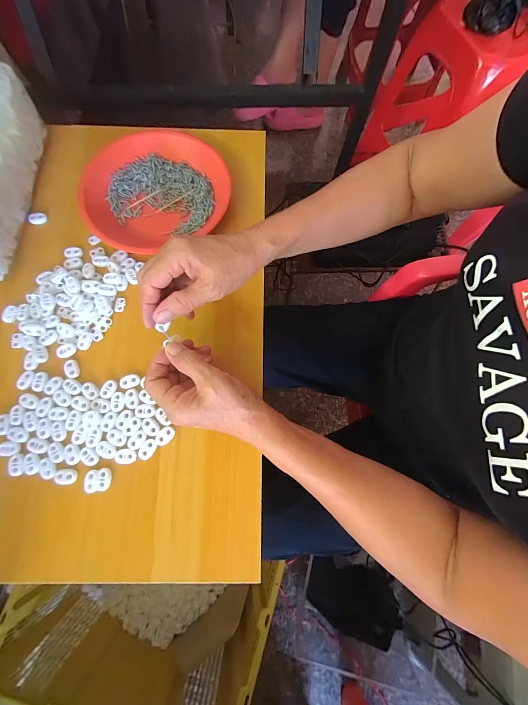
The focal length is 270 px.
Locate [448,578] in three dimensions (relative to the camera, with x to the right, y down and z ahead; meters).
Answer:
(0.147, 0.181, 0.217)

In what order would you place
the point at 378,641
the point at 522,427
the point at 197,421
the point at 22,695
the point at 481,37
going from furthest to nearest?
the point at 378,641
the point at 481,37
the point at 22,695
the point at 197,421
the point at 522,427

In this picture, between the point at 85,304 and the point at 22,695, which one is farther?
the point at 22,695

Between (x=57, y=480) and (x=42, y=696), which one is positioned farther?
(x=42, y=696)

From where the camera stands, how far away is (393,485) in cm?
26.7

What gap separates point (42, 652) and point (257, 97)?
1.167 meters

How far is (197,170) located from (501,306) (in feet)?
1.316

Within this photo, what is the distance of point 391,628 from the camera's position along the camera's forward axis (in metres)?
0.676

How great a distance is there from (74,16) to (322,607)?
6.435 ft

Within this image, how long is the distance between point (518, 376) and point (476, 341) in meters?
0.039

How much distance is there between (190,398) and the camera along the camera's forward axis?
0.832 feet

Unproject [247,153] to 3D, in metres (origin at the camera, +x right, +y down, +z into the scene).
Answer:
(-0.026, -0.317, 0.433)

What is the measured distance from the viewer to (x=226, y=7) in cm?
112.7

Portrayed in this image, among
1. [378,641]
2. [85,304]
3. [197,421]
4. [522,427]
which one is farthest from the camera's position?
[378,641]

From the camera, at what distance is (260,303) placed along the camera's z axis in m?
0.348

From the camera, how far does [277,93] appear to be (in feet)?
1.684

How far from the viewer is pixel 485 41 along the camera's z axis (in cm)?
58.1

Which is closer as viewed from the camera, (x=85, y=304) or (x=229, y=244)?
(x=229, y=244)

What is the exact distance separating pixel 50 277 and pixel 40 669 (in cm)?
72.9

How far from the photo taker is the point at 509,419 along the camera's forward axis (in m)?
0.180

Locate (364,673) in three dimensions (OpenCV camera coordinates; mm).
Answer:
(244, 776, 657)

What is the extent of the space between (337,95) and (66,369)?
66.8cm

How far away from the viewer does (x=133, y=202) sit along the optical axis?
38.0 cm
